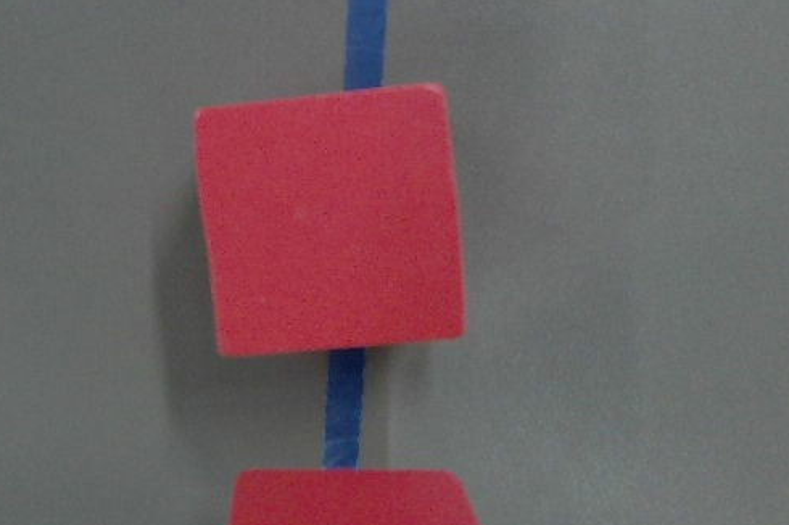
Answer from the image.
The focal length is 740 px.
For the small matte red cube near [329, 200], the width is 5.0 centimetres.
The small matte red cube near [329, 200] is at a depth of 14.6 centimetres.
